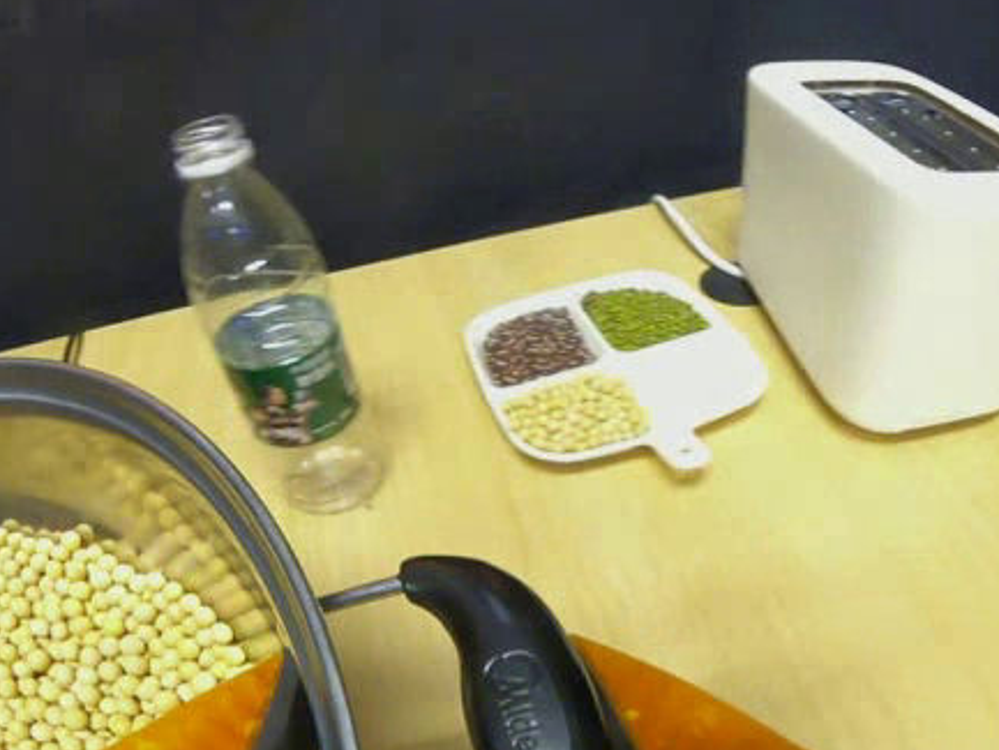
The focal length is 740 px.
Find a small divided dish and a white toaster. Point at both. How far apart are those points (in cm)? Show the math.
Small divided dish: pixel (700, 375), depth ~ 38.1 cm
White toaster: pixel (905, 236), depth ~ 26.3 cm
Difference across the image ~ 9.1 cm
Depth difference = 38.1 - 26.3 = 11.8 cm
Distance = sqrt(difference across the image**2 + depth difference**2) = sqrt(9.1**2 + 11.8**2) = 14.9 cm
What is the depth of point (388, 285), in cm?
54.7
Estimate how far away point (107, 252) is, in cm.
58.6
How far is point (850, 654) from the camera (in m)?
0.23
